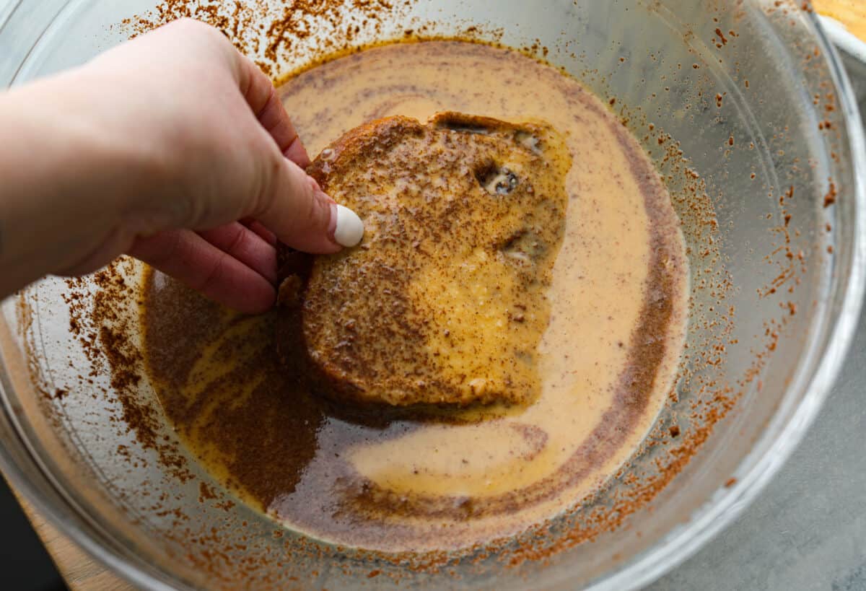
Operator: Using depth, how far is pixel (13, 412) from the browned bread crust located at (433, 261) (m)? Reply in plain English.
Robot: From pixel (13, 412) to the browned bread crust located at (433, 261) it is 0.144 metres.
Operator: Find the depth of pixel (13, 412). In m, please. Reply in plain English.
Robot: The distance between the lens and pixel (13, 412) is 0.347 metres.
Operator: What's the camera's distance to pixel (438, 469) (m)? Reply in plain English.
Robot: In this image, the depth of pixel (438, 469) is roughly 0.372 metres.
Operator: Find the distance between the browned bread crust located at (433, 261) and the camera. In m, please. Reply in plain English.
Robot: Looking through the camera, the browned bread crust located at (433, 261) is about 0.377 metres away.
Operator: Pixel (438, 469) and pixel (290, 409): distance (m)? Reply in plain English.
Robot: The actual distance between pixel (438, 469) and pixel (290, 409) is close to 0.055 metres.
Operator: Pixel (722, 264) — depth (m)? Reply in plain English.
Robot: The depth of pixel (722, 264) is 0.396 metres.
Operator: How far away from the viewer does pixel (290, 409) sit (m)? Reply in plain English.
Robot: The distance between the lens and pixel (290, 409) is 0.379 metres.
